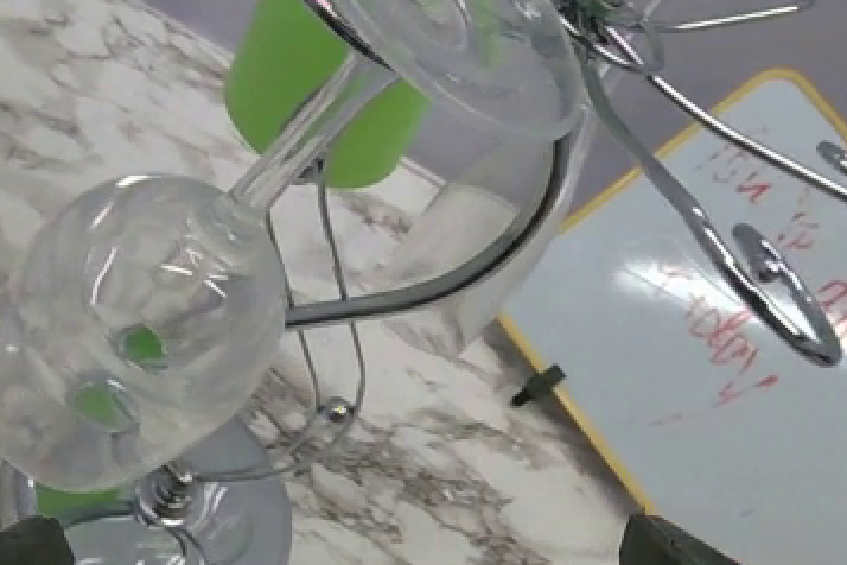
Are my finger tips less than 20 inches off from the stem at pixel (357, 79)?
Yep.
